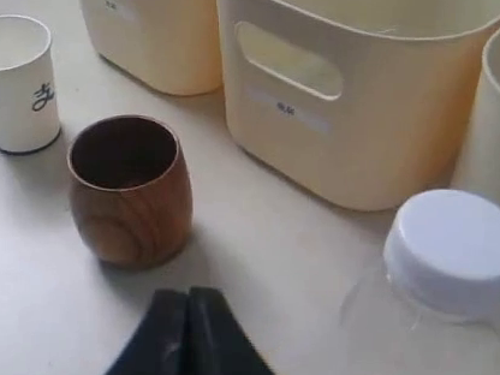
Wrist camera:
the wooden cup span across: 7 cm
